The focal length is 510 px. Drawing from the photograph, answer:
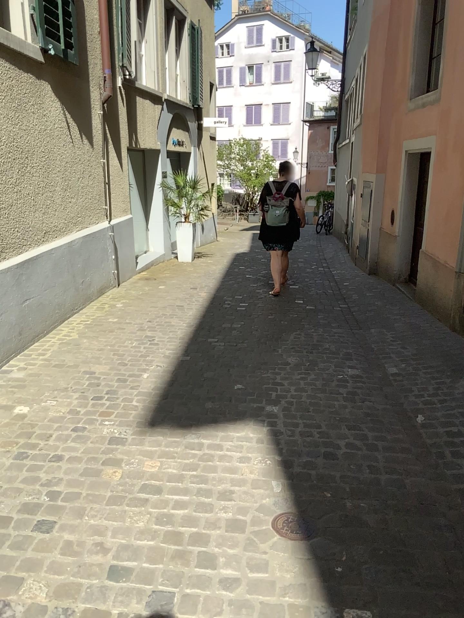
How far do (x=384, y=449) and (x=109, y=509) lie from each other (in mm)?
1410

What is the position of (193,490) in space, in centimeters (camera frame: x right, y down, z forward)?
(-17, 81, 227)

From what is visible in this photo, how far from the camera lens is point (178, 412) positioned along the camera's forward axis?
3.02 meters

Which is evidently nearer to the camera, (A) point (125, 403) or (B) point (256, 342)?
(A) point (125, 403)

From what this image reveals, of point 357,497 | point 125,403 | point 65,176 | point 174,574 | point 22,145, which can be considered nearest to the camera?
point 174,574

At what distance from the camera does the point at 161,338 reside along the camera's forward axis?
4.40 m

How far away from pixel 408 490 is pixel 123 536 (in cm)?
126

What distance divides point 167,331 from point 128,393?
1.39 metres

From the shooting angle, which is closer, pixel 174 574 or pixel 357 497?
pixel 174 574

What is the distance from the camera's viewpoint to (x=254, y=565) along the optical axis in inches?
72.8

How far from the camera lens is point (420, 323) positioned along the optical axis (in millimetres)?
4789

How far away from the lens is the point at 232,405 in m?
3.14

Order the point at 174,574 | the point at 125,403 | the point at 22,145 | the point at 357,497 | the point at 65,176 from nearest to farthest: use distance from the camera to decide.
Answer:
1. the point at 174,574
2. the point at 357,497
3. the point at 125,403
4. the point at 22,145
5. the point at 65,176

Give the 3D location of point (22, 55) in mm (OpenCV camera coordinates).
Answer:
(-1702, -2030, 4148)

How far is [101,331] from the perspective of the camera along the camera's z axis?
450cm

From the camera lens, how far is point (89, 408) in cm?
303

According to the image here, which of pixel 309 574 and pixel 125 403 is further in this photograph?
pixel 125 403

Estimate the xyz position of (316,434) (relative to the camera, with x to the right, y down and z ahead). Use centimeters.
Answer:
(46, 69, 280)

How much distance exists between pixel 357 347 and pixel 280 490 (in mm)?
2186

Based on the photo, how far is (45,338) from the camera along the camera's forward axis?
425cm

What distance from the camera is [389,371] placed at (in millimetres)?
3719

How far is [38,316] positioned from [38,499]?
236 centimetres

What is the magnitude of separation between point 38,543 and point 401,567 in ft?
4.38
